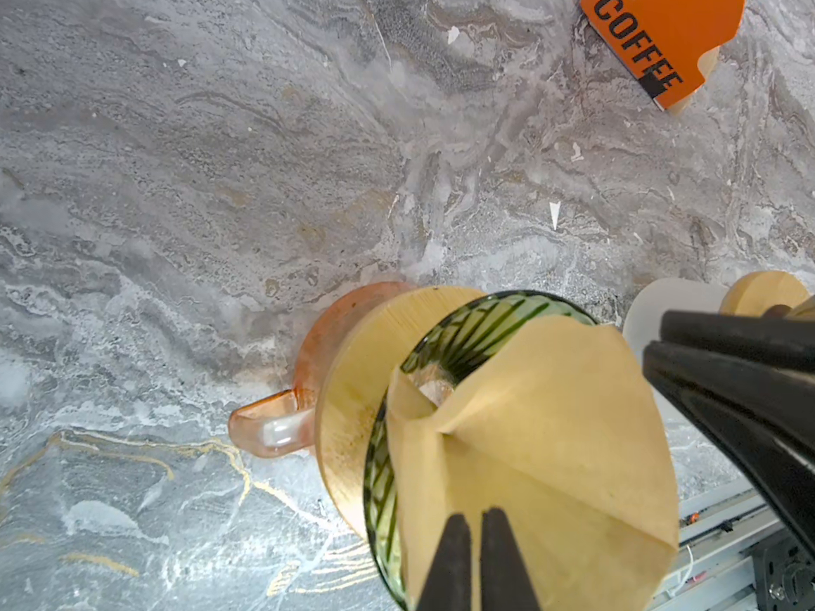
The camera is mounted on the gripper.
<question>Moving forward 40mm along where it's aimed, does the hand stay short of the amber cup at (273, 426)? (yes/no)</question>
<answer>Yes.</answer>
<question>I need to center on the amber cup at (273, 426). Shift left or right?</question>
<answer>Left.</answer>
